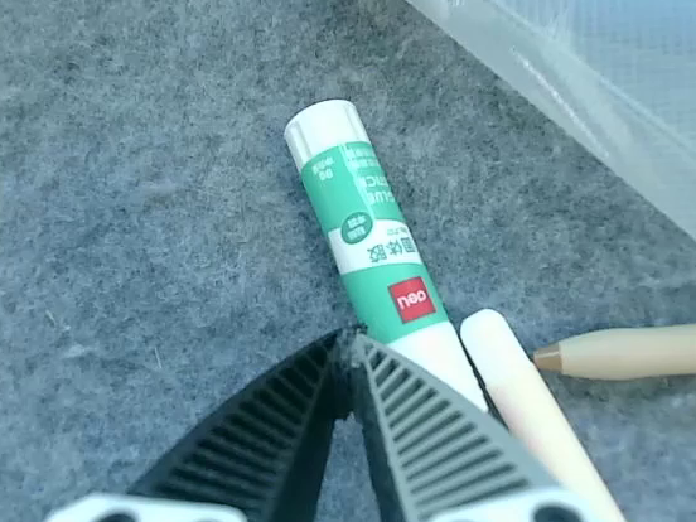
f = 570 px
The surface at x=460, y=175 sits 5.5in from the camera.
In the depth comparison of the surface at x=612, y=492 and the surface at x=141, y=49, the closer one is the surface at x=612, y=492.
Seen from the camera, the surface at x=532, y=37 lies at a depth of 5.5in.
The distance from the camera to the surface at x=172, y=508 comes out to 2.9in.
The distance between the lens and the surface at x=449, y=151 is 5.6in.
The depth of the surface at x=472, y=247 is 5.4in.
